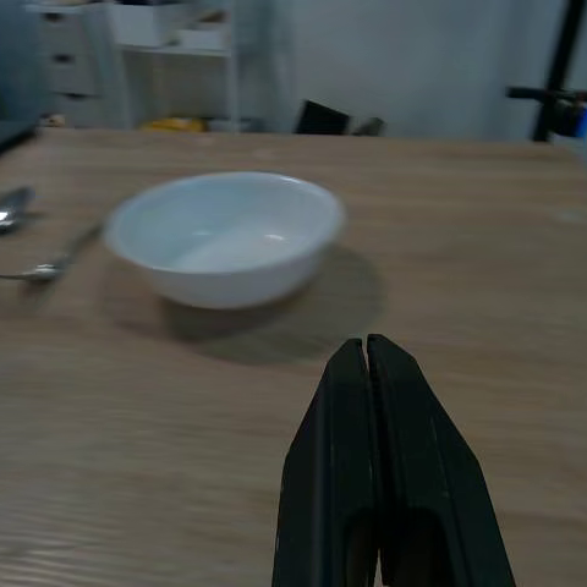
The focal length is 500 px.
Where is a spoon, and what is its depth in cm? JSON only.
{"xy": [4, 217], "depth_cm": 42.1}
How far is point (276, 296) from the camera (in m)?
0.30
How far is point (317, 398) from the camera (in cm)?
8.5
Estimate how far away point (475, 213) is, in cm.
44.4
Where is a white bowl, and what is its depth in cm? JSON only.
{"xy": [220, 239], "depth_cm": 38.9}
